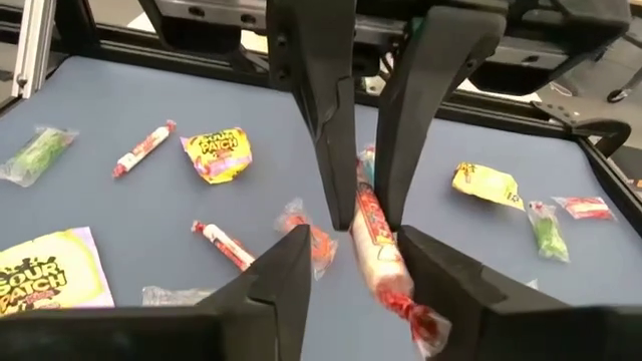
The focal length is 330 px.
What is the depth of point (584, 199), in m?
0.40
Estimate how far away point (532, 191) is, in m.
0.40
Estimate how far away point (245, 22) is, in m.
0.13
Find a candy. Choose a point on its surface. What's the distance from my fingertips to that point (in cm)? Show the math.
Where the fingertips would meet: pixel (355, 237), depth ≈ 10.9 cm
Candy: pixel (132, 158), depth ≈ 31.4 cm
Ahead = object depth - fingertip depth = 31.4 - 10.9 = 20.5 cm
Right of the fingertips ≈ -19.6 cm
Down from the fingertips ≈ -4.1 cm
Distance = √(ahead² + right² + down²) = √(20.5² + (-19.6)² + (-4.1)²) = 28.7 cm
